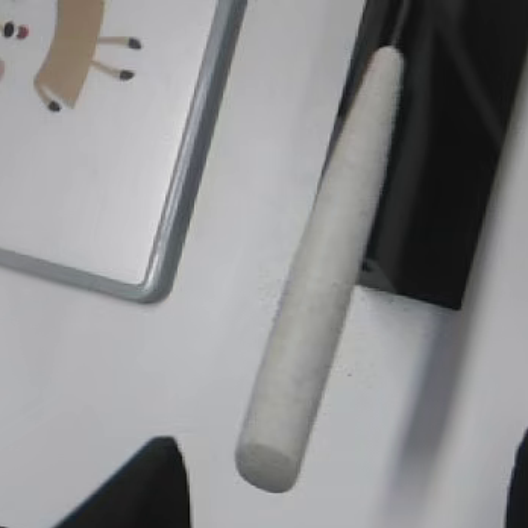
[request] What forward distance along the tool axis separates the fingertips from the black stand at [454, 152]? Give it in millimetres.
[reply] 242 millimetres
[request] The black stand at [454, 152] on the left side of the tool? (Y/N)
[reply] N
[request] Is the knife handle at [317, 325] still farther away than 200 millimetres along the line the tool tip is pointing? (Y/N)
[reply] N
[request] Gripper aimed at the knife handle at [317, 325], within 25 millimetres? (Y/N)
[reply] Y
